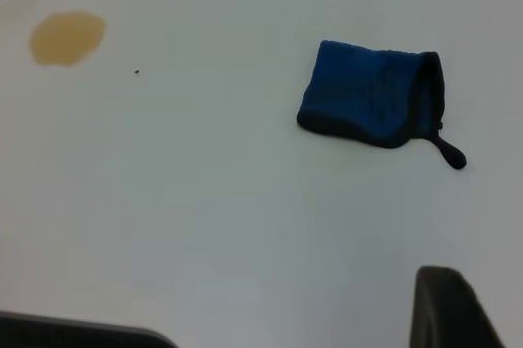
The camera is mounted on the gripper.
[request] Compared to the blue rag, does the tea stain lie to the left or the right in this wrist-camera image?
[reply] left
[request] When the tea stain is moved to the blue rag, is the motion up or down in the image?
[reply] down
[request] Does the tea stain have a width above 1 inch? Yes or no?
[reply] Yes
